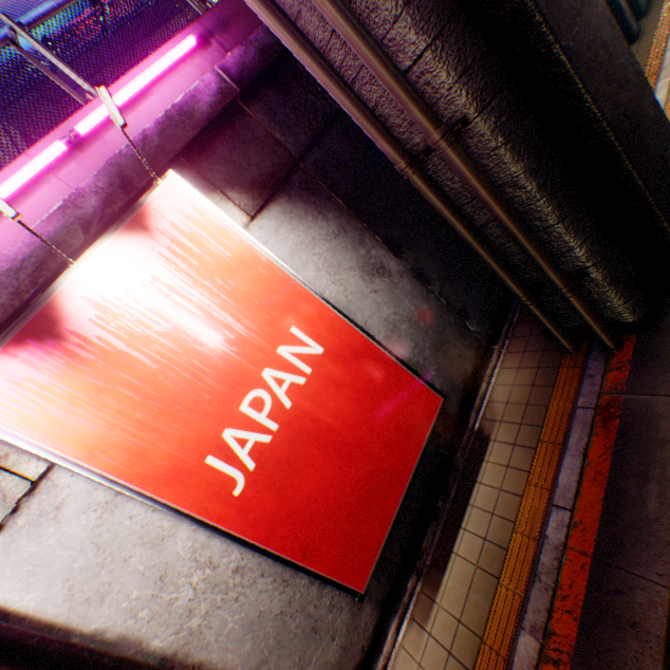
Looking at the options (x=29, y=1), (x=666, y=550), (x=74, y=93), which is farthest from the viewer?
(x=29, y=1)

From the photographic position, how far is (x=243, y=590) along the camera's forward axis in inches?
155

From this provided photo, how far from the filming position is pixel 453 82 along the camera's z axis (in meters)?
3.35

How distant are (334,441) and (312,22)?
4505 mm

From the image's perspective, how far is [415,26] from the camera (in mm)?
3131

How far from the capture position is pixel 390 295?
5.45 metres

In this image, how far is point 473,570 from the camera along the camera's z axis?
444 cm

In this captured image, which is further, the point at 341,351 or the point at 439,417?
the point at 439,417

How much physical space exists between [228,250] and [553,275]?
3903mm

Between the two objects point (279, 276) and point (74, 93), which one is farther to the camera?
point (74, 93)

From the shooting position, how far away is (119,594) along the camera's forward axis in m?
3.41

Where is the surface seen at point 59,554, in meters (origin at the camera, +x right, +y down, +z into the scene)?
(-2.61, 2.08, 3.22)

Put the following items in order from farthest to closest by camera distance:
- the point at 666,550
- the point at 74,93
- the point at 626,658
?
the point at 74,93 → the point at 666,550 → the point at 626,658

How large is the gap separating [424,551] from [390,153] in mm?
5484

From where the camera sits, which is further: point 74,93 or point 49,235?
point 74,93

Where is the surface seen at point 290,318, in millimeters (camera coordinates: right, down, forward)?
(-513, -188, 3865)

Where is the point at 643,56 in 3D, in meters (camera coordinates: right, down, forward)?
(7.97, -7.21, 8.72)

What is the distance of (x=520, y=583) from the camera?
395 centimetres

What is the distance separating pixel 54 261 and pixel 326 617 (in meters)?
5.20

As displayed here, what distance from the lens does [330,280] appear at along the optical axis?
4953 millimetres

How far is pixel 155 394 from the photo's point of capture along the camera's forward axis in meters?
3.15

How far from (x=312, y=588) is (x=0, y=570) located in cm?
321

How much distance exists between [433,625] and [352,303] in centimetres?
443
